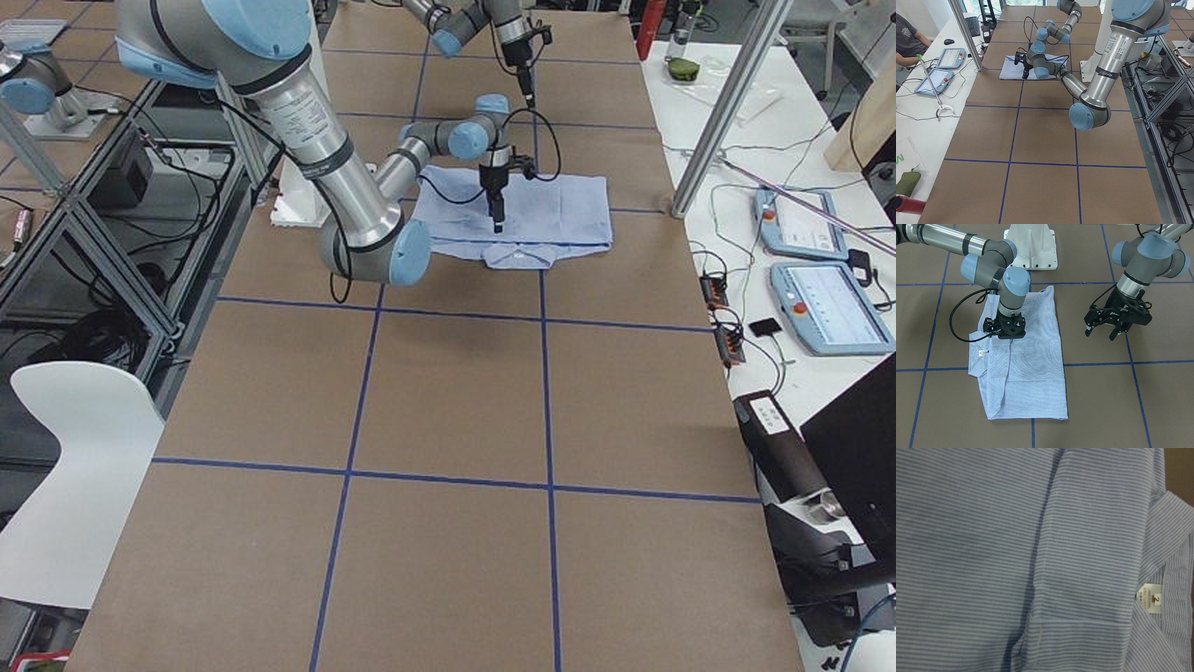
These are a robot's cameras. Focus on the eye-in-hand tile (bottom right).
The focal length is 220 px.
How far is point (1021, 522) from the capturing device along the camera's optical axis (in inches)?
6.20

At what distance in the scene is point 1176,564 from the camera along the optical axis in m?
0.196

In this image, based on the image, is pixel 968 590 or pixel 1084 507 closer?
pixel 968 590

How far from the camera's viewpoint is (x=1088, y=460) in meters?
0.167

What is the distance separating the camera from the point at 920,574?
0.133m

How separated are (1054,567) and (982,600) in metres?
0.053

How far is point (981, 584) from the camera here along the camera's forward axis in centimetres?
14.3

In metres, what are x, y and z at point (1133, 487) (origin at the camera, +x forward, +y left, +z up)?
(0.167, -0.068, 0.056)

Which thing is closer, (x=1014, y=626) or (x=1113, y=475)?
(x=1014, y=626)

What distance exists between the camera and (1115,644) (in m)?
0.157

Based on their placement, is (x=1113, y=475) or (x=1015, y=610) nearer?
(x=1015, y=610)

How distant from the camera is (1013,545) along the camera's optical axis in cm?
15.5

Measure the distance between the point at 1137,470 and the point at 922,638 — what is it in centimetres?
19.1

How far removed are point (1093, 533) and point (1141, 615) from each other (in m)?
0.082

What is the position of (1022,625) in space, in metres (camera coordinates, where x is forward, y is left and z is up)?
(0.150, 0.016, -0.046)

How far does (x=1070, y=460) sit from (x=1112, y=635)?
0.444 ft

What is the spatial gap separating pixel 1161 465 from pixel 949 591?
0.669 ft

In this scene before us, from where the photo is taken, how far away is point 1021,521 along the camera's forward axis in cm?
15.7

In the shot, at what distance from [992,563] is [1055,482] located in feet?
0.255

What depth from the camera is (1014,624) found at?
0.147 meters

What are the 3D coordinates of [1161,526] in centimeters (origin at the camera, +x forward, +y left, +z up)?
(18.7, -10.1, 2.9)
